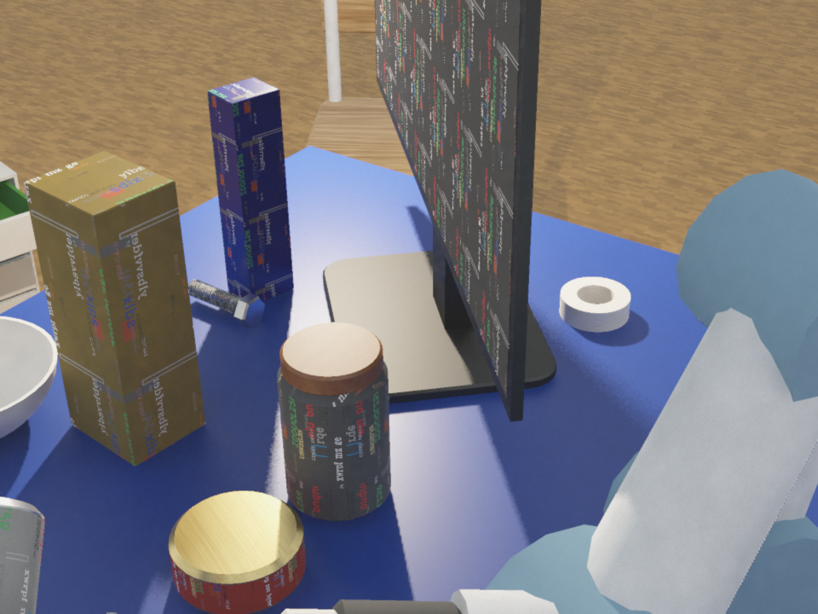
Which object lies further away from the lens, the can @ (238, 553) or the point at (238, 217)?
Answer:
the point at (238, 217)
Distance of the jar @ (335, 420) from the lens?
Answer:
~779 millimeters
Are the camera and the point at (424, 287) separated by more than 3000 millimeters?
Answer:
no
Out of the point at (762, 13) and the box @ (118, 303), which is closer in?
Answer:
the box @ (118, 303)
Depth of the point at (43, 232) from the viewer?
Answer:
~830 millimeters
